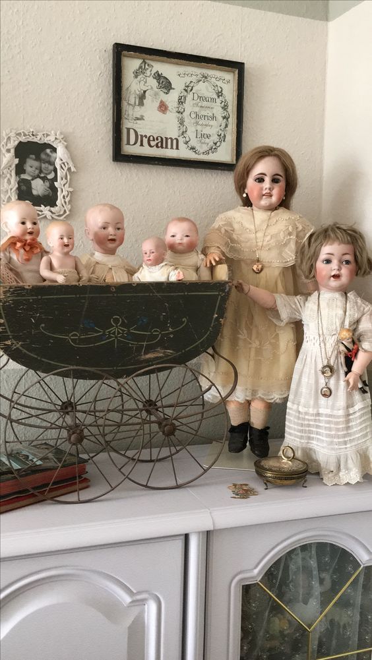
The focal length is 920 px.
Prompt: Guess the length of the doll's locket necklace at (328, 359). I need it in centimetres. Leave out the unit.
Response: 21.0

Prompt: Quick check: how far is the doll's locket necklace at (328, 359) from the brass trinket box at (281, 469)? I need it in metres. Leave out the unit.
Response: 0.237

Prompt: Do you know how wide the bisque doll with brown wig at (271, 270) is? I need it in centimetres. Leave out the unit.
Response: 22.5

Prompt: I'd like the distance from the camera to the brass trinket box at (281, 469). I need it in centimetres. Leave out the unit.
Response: 176.7

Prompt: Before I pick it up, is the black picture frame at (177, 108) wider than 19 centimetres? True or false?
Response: True

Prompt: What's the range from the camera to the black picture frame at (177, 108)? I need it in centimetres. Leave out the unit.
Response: 201.7

